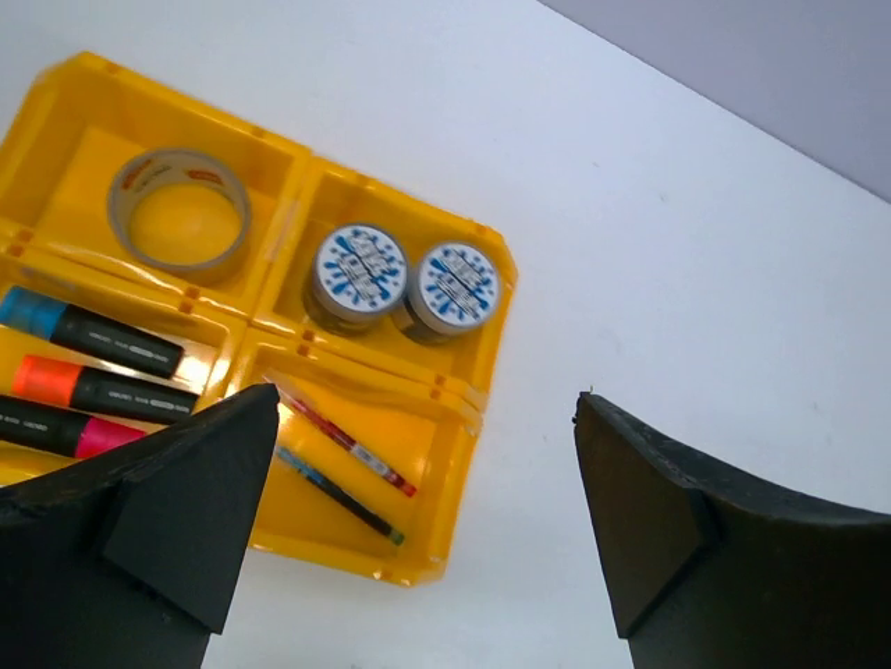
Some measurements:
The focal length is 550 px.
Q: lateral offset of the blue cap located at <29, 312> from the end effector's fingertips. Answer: left: 25.2 centimeters
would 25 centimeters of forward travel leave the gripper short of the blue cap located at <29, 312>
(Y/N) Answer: N
